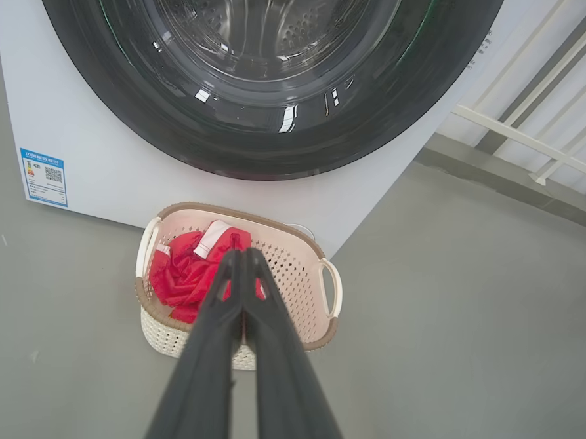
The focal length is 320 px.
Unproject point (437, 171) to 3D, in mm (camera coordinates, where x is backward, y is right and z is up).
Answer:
(-1408, 580, 199)

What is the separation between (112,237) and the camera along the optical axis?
1.900ft

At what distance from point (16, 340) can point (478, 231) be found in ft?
4.112

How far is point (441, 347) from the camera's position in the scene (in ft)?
2.394

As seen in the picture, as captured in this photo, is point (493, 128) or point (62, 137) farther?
point (493, 128)

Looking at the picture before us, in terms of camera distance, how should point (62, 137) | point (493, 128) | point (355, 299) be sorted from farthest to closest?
point (493, 128)
point (355, 299)
point (62, 137)

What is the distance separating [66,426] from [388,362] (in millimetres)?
531

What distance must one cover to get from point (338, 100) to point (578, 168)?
5.141 feet

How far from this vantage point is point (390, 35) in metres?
0.377

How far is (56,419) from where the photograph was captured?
37.1 centimetres

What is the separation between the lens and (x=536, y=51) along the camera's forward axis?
1.267 metres

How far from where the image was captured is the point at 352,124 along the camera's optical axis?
0.431m

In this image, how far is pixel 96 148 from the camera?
0.466 m

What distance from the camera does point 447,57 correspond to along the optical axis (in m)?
0.377

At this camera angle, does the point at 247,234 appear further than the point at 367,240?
No

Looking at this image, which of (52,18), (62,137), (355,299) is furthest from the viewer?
(355,299)

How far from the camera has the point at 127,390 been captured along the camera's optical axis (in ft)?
1.406

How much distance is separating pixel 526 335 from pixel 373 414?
1.772ft

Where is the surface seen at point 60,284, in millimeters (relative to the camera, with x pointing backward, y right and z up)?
(-481, -380, -109)

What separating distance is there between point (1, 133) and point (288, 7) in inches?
27.58

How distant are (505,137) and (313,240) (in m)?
1.298

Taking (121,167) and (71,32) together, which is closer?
(71,32)

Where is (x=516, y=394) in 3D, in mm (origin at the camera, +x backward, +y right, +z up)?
(-722, 447, -353)
